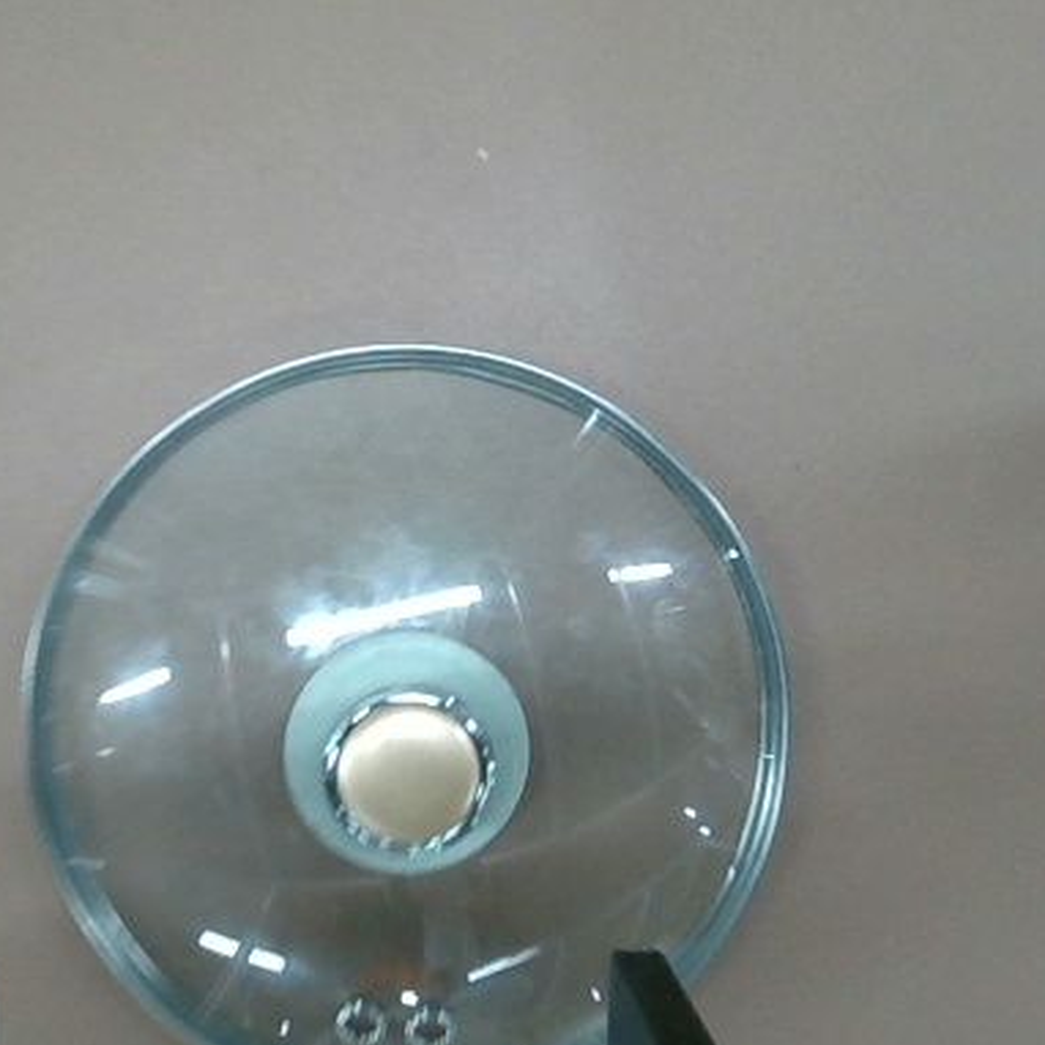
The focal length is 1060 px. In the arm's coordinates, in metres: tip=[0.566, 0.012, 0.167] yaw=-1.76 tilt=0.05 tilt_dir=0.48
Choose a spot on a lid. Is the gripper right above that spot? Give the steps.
Lid: at (408, 701)
Going straight down, the gripper lands at: (341, 785)
Error right in the picture: about 0.018 m
Error up in the picture: about 0.022 m
Picture right, in the arm's axes = (cos(yaw), sin(yaw)) = (cos(-1.76), sin(-1.76)) = (-0.188, -0.982)
Picture up, in the arm's axes = (-sin(yaw), cos(yaw)) = (0.982, -0.188)
Move = error right * picture right + error up * picture up = 0.018 * (-0.188, -0.982) + 0.022 * (0.982, -0.188) = (0.018, -0.022) m
New position = tip + move = (0.566, 0.012) + (0.018, -0.022) = (0.584, -0.010) m
Distance to move = sqrt(0.018^2 + (-0.022)^2) = 0.028 m
Lined up (within 0.02 m)? 0.028 >= 0.02, so no
